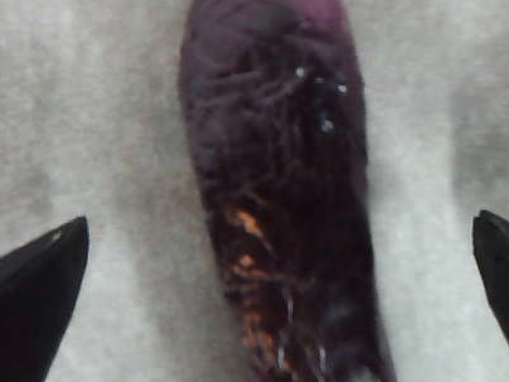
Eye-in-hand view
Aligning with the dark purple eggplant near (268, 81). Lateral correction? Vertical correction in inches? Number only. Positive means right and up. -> (-0.1, 1.5)
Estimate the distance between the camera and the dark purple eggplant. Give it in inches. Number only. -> 4.4
